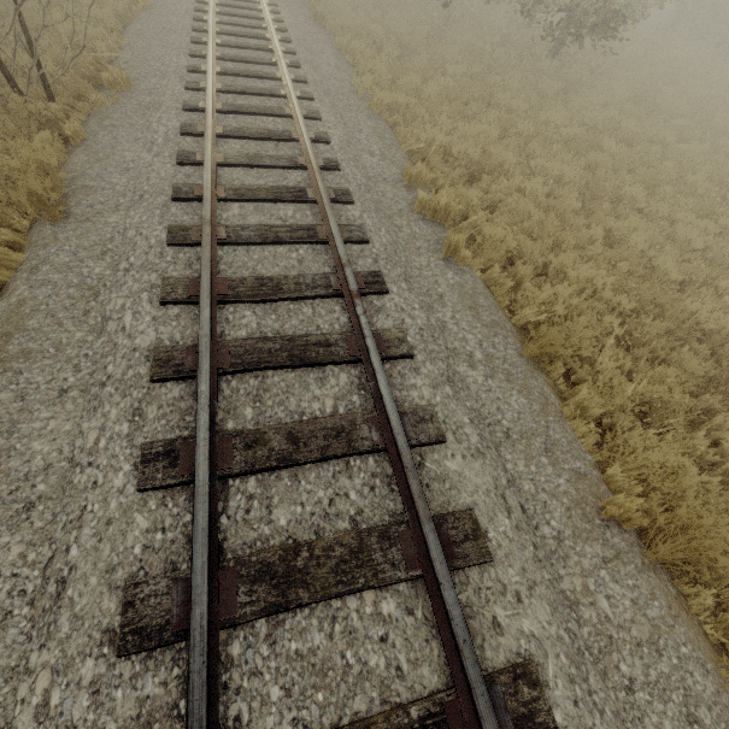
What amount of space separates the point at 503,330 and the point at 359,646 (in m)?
3.66

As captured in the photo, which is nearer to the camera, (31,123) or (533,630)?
(533,630)

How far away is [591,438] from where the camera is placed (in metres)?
4.16

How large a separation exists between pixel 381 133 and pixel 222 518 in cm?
799

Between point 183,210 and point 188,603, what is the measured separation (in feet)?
15.0

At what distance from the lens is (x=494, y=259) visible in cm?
589

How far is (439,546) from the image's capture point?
8.92ft

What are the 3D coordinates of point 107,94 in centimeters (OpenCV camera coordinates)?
(-484, -509, 727)

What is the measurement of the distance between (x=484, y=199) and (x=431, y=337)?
15.3 ft

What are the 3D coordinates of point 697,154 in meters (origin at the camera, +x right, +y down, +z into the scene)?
(8.77, -5.53, 10.05)

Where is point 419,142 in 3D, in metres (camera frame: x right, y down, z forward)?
(1.21, -4.82, 8.34)

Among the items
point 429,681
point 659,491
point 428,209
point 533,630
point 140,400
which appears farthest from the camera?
point 428,209

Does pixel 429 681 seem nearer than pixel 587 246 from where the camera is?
Yes

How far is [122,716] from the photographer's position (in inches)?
85.0

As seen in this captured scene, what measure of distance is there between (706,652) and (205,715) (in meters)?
3.68

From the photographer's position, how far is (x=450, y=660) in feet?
8.06

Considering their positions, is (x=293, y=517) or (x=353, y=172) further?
(x=353, y=172)

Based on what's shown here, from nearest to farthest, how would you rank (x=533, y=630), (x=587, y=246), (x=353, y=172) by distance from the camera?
(x=533, y=630), (x=353, y=172), (x=587, y=246)

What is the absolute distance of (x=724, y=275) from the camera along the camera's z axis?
6547 mm

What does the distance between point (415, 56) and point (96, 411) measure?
14982mm

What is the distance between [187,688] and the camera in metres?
2.21

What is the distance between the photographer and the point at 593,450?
4163 mm

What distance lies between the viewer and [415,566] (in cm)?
277
